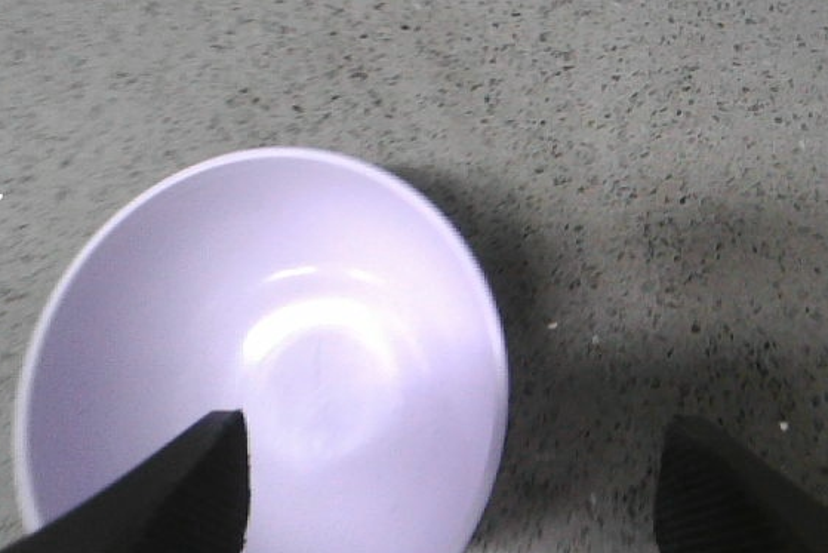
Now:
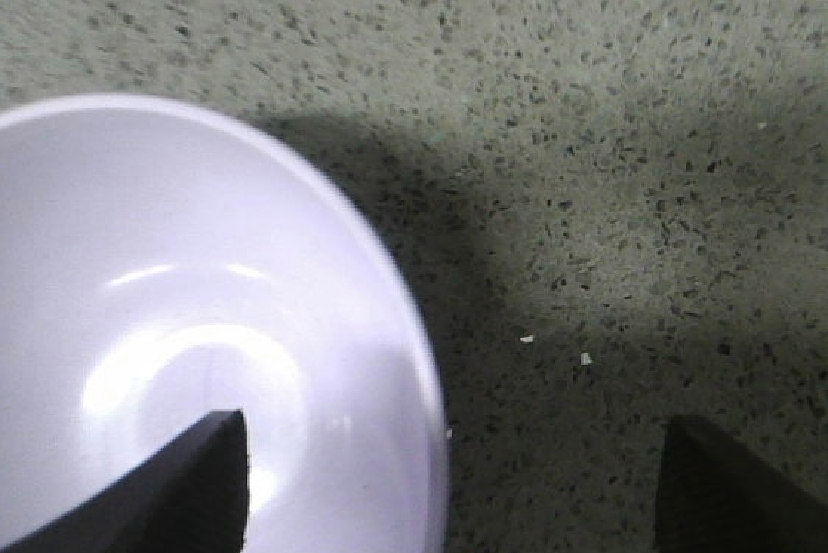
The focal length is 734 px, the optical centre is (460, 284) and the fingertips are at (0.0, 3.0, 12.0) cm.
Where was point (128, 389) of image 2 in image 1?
[262, 355]
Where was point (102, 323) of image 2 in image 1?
[248, 309]
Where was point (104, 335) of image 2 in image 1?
[248, 318]
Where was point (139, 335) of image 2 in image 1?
[274, 318]
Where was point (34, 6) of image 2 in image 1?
[185, 91]
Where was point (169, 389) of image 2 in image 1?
[292, 355]
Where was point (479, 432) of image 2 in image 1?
[518, 394]
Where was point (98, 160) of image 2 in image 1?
[257, 195]
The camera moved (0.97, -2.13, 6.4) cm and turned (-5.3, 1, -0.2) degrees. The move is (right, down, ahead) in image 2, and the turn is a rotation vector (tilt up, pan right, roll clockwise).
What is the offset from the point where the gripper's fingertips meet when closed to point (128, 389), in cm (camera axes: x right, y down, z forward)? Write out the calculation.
In image 1: (262, 355)
Lens distortion: small
With the camera's turn undone = (262, 355) rotated by (5.3, -1, 0.2) degrees = (249, 286)
Shift in x = 249 - 128 = 121 px
Pixels from centre = 249 - 460 = -211 px
Depth = (focal length * move right - pixels from centre * move ahead) / shift = (734 * 0.97 - (-211) * 6.4) / 121 = (711.98 - (-1350.4)) / 121 = 2062.38 / 121 = 17.0 cm
Right of the camera = (x - centre x) * depth / focal length = (128 - 460) * 17.0 / 734 = -7.7 cm
Down from the camera = (y - centre y) * depth / focal length = (389 - 284) * 17.0 / 734 = 2.4 cm
From the fingertips = (right, down, depth) - fingertips = (-7.7, 2.4, 17.0) - (0.0, 3.0, 12.0) = (-7.7, -0.6, 5.0) cm
Would closing now pinch that exact spot? no
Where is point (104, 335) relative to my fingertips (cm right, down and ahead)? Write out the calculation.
In image 1: (248, 318)
Lens distortion: small
With the camera's turn undone = (248, 318) rotated by (5.3, -1, 0.2) degrees = (234, 249)
Shift in x = 234 - 104 = 130 px
Pixels from centre = 234 - 460 = -226 px
Depth = (focal length * move right - pixels from centre * move ahead) / shift = (734 * 0.97 - (-226) * 6.4) / 130 = (711.98 - (-1446.4)) / 130 = 2158.38 / 130 = 16.6 cm
Right of the camera = (x - centre x) * depth / focal length = (104 - 460) * 16.6 / 734 = -8.1 cm
Down from the camera = (y - centre y) * depth / focal length = (335 - 284) * 16.6 / 734 = 1.2 cm
From the fingertips = (right, down, depth) - fingertips = (-8.1, 1.2, 16.6) - (0.0, 3.0, 12.0) = (-8.1, -1.8, 4.6) cm
Would closing now pinch that exact spot? no
